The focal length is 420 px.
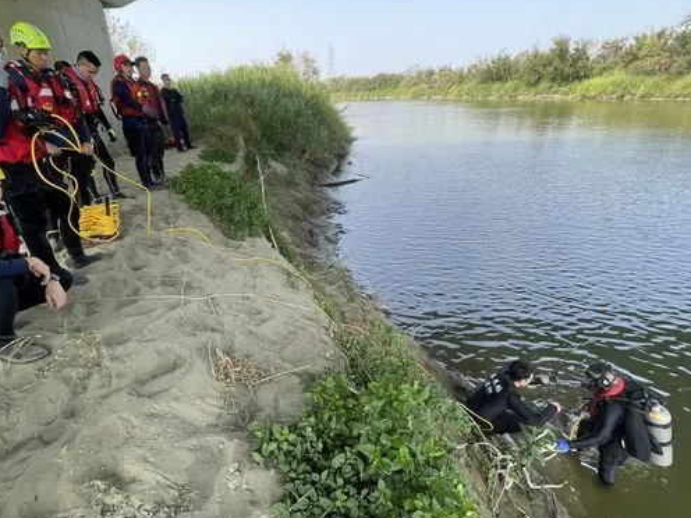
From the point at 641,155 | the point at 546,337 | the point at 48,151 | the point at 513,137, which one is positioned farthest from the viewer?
the point at 513,137

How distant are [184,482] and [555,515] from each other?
11.4ft

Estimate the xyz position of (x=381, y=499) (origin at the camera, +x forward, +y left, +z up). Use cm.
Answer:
(193, -16, -110)

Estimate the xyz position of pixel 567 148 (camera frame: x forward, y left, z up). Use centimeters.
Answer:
(1992, -1008, 505)

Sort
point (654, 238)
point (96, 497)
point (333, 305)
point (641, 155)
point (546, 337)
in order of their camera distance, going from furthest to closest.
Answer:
point (641, 155) → point (654, 238) → point (546, 337) → point (333, 305) → point (96, 497)

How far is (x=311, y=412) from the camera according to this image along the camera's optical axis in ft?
8.15

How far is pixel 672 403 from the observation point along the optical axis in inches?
218

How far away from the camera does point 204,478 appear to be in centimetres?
209

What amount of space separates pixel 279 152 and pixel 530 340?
9518 mm

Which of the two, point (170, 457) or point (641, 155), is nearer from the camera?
point (170, 457)

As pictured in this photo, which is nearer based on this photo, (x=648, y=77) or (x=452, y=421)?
(x=452, y=421)

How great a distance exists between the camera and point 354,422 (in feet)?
7.91

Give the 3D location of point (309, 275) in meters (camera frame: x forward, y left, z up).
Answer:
(6.06, 0.53, -0.23)

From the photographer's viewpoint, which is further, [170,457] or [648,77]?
[648,77]

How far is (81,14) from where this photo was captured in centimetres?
807

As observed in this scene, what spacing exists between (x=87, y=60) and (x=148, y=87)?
1567mm

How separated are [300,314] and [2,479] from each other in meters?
2.48

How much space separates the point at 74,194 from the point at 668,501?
679 cm

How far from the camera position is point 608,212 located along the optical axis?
38.5 feet

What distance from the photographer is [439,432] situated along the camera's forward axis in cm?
290

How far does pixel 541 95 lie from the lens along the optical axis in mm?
50490

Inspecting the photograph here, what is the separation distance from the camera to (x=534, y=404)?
5.44 metres

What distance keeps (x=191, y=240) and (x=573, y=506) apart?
4975 mm
